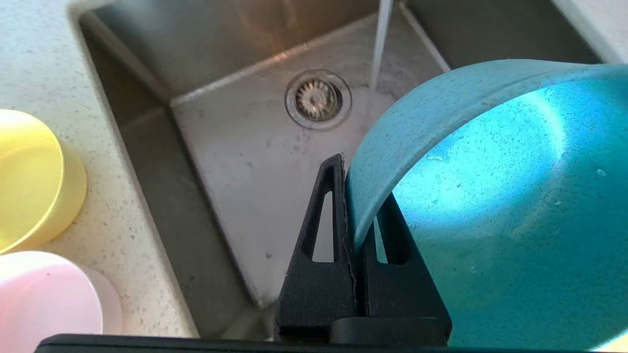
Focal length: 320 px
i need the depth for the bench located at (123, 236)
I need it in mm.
About 283 millimeters from the camera.
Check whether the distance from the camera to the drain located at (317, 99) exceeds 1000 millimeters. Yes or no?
no
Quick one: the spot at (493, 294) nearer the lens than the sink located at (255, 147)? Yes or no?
yes
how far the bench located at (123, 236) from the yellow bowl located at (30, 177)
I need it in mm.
About 103 millimeters.
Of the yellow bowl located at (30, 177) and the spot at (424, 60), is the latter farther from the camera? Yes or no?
yes
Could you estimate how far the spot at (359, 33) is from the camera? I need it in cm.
The depth is 62.3 centimeters.
